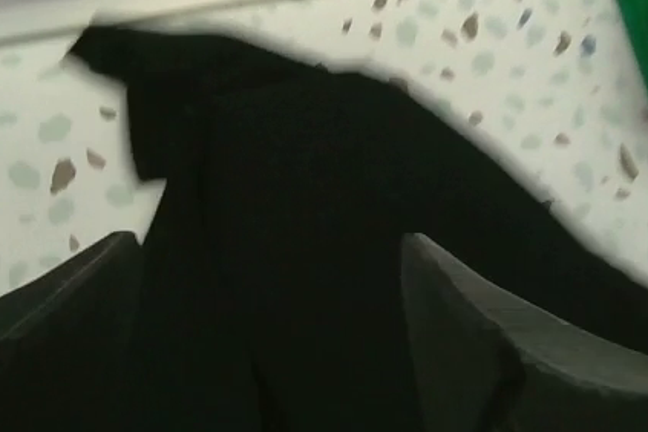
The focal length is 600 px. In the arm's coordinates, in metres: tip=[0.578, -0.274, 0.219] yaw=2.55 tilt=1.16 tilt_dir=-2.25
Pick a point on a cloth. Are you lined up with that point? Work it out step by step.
Cloth: at (299, 167)
Spot straight below the gripper: (209, 293)
Offset right in the picture ≈ 0.049 m
Offset up in the picture ≈ 0.072 m
Picture right, in the arm's axes = (cos(yaw), sin(yaw)) = (cos(2.55), sin(2.55)) = (-0.830, 0.558)
Picture up, in the arm's axes = (-sin(yaw), cos(yaw)) = (-0.558, -0.830)
Move = offset right × picture right + offset up × picture up = 0.049 × (-0.830, 0.558) + 0.072 × (-0.558, -0.830) = (-0.081, -0.032) m
Goal = tip + move = (0.578, -0.274) + (-0.081, -0.032) = (0.497, -0.306) m
Distance to move = √((-0.081)² + (-0.032)²) = 0.087 m
Lined up (within 0.02 m)? 0.087 ≥ 0.02, so no
